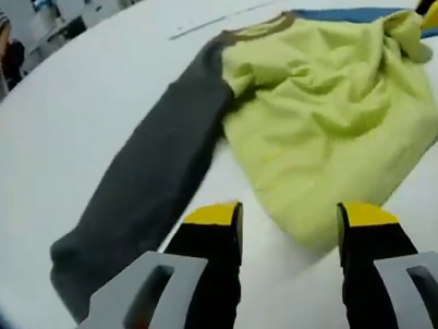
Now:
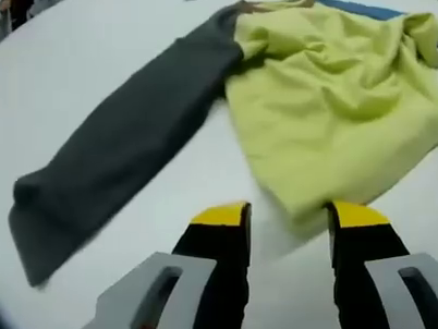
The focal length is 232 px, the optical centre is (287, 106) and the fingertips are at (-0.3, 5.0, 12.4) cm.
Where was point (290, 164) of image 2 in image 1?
[293, 192]
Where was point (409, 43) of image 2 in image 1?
[391, 44]
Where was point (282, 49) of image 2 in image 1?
[269, 79]
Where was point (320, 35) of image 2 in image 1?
[303, 57]
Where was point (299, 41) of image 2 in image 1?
[283, 69]
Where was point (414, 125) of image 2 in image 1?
[406, 130]
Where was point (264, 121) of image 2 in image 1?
[264, 155]
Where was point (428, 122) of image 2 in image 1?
[420, 123]
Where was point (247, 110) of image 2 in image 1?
[248, 146]
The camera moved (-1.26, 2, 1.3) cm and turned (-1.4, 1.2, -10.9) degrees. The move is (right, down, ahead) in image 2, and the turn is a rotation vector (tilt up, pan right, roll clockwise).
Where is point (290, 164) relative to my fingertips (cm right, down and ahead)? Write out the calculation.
Same point in image 1: (293, 192)
Lens distortion: too large to triangulate
Depth by eye ≈ 15.7 cm
Right of the camera = (x − centre x) × depth / focal length = (290 − 287) × 15.7 / 232 = 0.2 cm
Down from the camera = (y − centre y) × depth / focal length = (164 − 106) × 15.7 / 232 = 3.9 cm
From the fingertips = (right, down, depth) − fingertips = (0.2, 3.9, 15.7) − (-0.3, 5.0, 12.4) = (0.5, -1.1, 3.3) cm
Between the fingers? no
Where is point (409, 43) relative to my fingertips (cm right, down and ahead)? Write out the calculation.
Same point in image 1: (391, 44)
Lens distortion: too large to triangulate
Depth by eye ≈ 24.9 cm
Right of the camera ≈ 14.9 cm
Down from the camera ≈ -7.8 cm
From the fingertips = (right, down, depth) − fingertips = (14.9, -7.8, 24.9) − (-0.3, 5.0, 12.4) = (15.2, -12.8, 12.5) cm
Between the fingers? no
